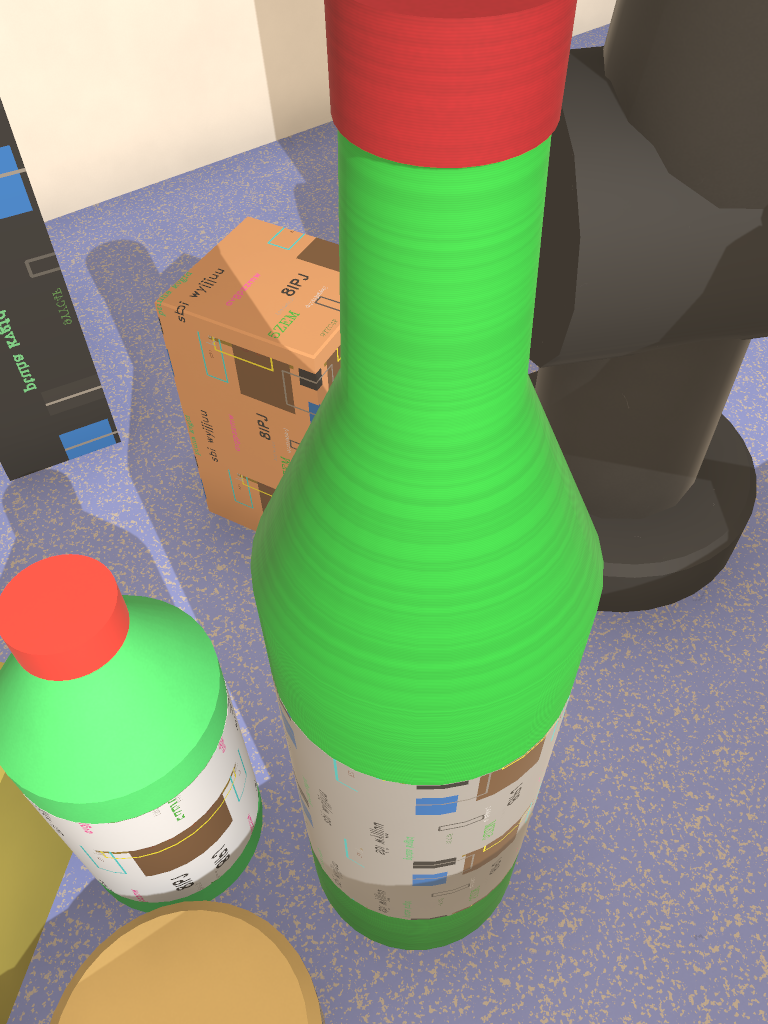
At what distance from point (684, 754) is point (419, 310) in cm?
29.0

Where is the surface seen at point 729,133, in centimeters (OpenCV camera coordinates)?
(9.4, -10.3, 24.2)

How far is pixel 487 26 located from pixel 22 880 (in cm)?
30.0

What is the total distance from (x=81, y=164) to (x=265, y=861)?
1.548 feet

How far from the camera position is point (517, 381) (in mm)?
142

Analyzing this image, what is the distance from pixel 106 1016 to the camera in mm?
271

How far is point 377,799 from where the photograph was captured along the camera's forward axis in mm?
208

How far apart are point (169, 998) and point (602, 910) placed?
0.501ft

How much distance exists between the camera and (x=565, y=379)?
0.350 metres

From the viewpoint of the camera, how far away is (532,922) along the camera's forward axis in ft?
1.047

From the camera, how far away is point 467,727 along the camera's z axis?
0.176 metres

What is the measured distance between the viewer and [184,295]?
341 millimetres

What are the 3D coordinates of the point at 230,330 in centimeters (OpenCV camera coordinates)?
(-5.7, -6.7, 33.0)

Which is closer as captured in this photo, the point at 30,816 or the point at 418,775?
the point at 418,775

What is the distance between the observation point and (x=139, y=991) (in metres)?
0.275

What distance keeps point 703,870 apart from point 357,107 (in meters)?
0.312

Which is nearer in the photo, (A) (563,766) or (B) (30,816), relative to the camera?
(B) (30,816)

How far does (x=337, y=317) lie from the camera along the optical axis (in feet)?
1.089

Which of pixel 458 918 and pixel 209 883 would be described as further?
pixel 209 883

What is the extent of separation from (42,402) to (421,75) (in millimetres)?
371

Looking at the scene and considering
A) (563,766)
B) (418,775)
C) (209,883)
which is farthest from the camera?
(563,766)

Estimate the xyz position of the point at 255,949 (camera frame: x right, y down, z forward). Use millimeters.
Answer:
(-41, 139, 282)

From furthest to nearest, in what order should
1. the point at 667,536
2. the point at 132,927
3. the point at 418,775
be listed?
the point at 667,536 > the point at 132,927 > the point at 418,775
